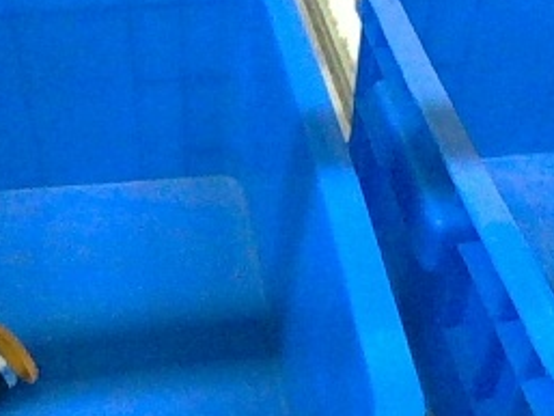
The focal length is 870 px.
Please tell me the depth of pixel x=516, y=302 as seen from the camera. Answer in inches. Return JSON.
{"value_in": 11.7}
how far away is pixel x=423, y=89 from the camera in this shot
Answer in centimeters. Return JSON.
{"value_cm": 38.9}
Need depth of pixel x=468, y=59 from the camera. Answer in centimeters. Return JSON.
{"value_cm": 54.6}
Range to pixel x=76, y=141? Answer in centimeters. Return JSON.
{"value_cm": 53.6}
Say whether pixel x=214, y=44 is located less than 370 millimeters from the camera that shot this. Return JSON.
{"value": false}
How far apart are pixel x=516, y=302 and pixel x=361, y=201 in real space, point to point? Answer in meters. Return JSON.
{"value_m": 0.070}
